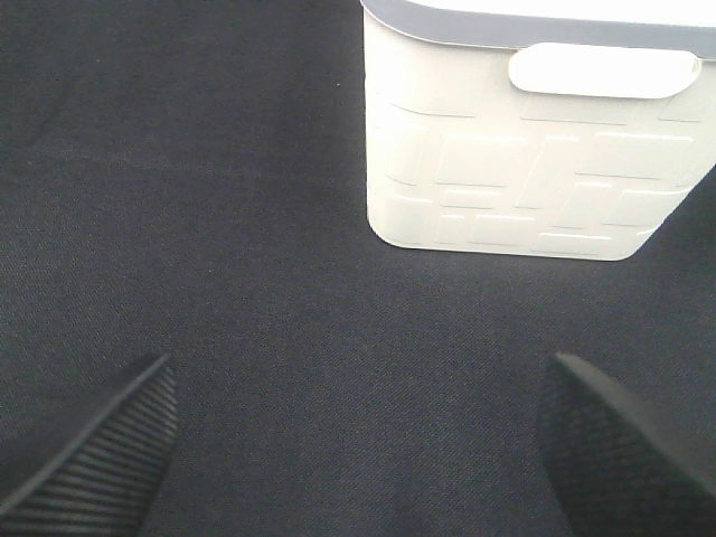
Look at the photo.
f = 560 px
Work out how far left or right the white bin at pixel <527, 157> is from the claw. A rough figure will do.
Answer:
right: 10 centimetres
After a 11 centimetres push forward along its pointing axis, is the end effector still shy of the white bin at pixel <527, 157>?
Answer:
yes
